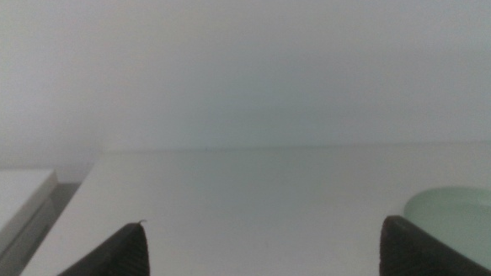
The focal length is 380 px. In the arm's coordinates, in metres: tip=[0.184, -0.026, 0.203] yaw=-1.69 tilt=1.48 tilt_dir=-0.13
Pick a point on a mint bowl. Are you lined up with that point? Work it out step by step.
Mint bowl: at (472, 222)
Spot straight below the gripper: below the image
Error right in the image ≈ 0.272 m
Error up in the image ≈ 0.284 m
Image right, in the arm's axes = (cos(yaw), sin(yaw)) = (cos(-1.69), sin(-1.69)) = (-0.119, -0.993)
Image up, in the arm's axes = (-sin(yaw), cos(yaw)) = (0.993, -0.119)
Move = error right × image right + error up × image up = 0.272 × (-0.119, -0.993) + 0.284 × (0.993, -0.119) = (0.250, -0.304) m
New position = tip + move = (0.184, -0.026) + (0.250, -0.304) = (0.434, -0.330) m
Distance to move = √(0.250² + (-0.304)²) = 0.394 m
Lined up (within 0.02 m)? 0.394 ≥ 0.02, so no
